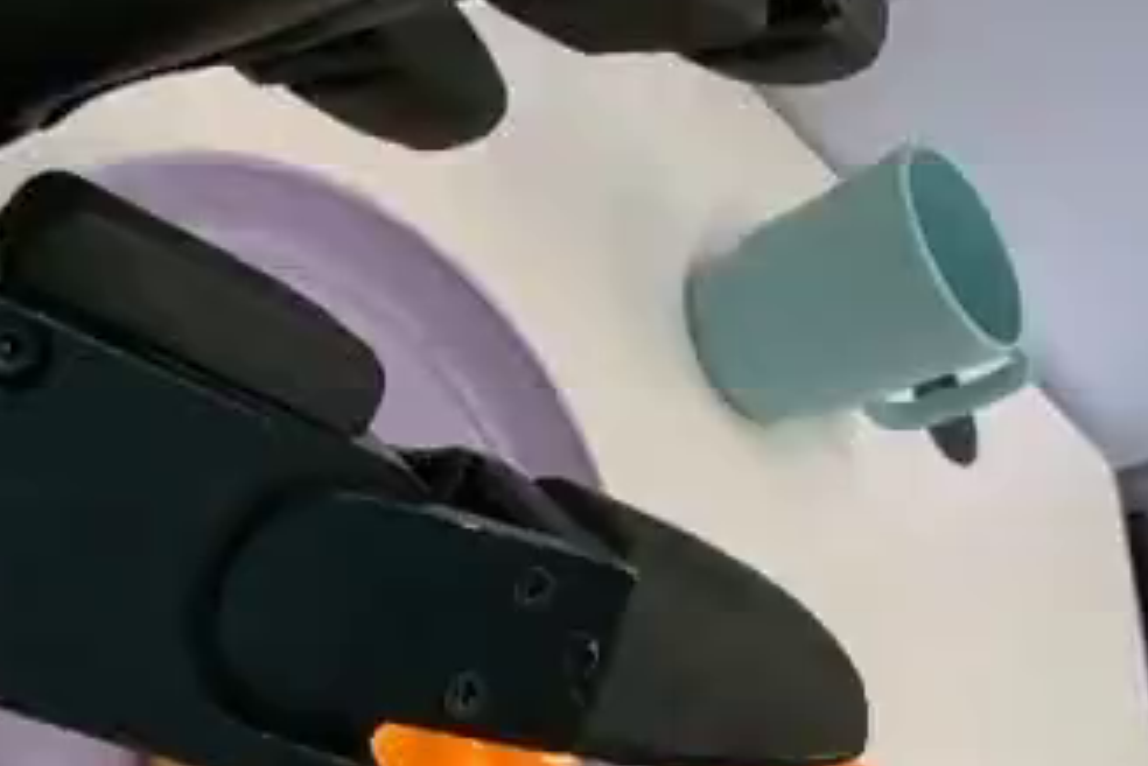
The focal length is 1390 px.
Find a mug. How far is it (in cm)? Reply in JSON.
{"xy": [873, 292], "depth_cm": 45.7}
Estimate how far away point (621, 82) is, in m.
0.540
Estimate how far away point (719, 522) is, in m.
0.475
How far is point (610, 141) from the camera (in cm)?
51.9
